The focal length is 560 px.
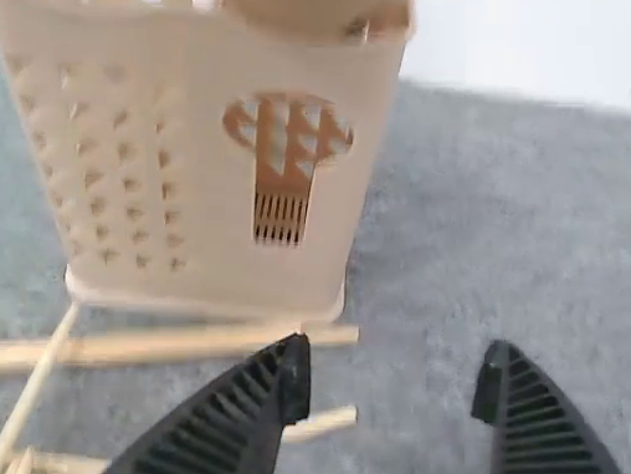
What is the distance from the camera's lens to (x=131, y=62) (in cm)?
19.4

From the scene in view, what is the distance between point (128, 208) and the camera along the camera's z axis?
0.246 metres

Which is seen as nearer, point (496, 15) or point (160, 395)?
point (160, 395)

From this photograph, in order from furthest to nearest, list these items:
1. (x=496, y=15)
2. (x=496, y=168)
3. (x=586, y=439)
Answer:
(x=496, y=15)
(x=496, y=168)
(x=586, y=439)

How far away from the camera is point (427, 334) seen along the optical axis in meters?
0.300

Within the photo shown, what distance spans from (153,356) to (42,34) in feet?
0.484

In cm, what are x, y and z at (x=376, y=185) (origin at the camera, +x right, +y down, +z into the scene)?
(4.2, -3.5, 38.3)

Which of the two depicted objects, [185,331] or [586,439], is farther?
[185,331]

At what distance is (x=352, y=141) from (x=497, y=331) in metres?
0.157

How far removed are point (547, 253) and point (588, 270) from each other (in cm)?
2.7

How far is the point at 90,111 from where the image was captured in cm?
21.1

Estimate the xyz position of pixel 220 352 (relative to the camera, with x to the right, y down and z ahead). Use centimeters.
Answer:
(-4.6, 5.7, 27.7)

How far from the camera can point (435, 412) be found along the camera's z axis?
0.881 feet

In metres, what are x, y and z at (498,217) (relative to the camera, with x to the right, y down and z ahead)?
(0.125, -0.014, 0.374)

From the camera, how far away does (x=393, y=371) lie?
28.2 cm

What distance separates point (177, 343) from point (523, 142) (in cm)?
31.4

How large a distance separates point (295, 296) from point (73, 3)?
157 millimetres

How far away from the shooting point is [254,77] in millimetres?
194

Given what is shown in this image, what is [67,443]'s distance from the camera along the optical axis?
24.3 centimetres

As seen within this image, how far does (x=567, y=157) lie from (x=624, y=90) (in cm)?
12.5

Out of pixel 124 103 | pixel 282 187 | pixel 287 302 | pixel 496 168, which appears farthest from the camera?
pixel 496 168

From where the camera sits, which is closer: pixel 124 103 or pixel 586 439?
pixel 586 439

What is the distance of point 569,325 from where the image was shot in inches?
12.43
